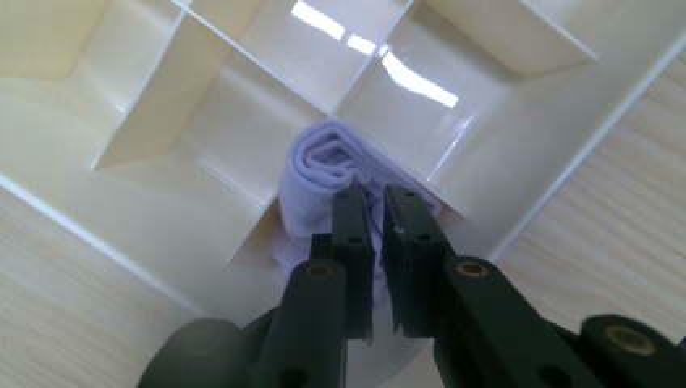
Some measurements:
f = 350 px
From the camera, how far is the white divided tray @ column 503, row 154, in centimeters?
Approximately 12.3 centimeters.
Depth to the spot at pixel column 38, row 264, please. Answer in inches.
I'd say 7.3 inches.
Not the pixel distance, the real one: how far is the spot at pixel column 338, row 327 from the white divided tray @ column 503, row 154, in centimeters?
About 9.5 centimeters, straight-line.
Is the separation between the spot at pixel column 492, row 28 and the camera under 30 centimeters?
yes
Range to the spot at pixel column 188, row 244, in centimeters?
11.7 centimeters, roughly.
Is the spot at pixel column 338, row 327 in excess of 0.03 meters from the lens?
yes
